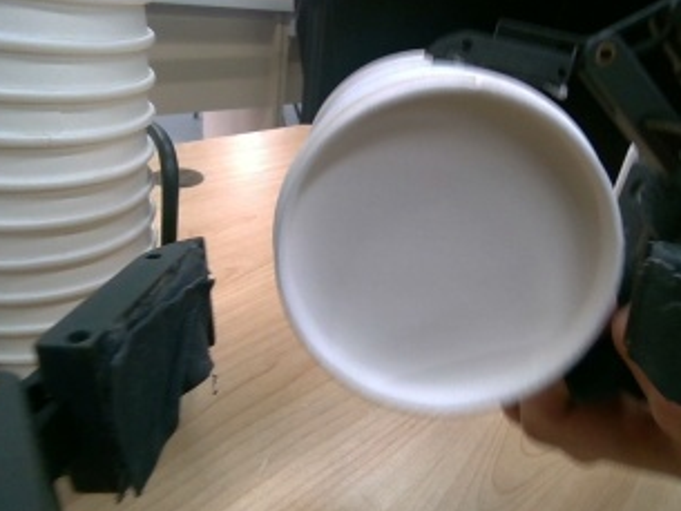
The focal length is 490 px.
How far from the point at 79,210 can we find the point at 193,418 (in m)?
0.120

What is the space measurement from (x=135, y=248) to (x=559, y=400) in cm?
16.4

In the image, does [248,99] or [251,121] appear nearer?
[248,99]

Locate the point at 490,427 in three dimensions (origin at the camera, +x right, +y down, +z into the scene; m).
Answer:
(0.079, 0.091, 0.252)

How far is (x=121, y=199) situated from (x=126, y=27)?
58 millimetres

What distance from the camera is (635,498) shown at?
0.220m

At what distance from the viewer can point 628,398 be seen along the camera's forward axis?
130mm

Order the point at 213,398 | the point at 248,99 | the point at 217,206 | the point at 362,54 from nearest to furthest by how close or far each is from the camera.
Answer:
the point at 213,398 → the point at 217,206 → the point at 362,54 → the point at 248,99

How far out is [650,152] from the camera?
125 mm

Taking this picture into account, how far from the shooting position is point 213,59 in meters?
1.739

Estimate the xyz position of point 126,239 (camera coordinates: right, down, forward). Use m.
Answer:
(-0.081, -0.006, 0.189)

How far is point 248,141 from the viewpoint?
1.942 ft

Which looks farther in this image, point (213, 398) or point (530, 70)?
point (213, 398)

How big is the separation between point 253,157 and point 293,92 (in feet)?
5.189

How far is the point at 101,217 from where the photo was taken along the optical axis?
17.4 centimetres

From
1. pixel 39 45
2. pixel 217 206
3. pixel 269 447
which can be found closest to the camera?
pixel 39 45

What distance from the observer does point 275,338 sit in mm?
295

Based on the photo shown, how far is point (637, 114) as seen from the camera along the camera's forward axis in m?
0.123

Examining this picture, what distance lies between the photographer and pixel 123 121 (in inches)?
6.64

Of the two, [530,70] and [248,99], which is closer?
[530,70]

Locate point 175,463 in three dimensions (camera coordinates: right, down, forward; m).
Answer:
(-0.073, 0.092, 0.218)

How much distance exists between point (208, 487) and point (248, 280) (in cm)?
15.8

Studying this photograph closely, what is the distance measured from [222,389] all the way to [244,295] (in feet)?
0.271
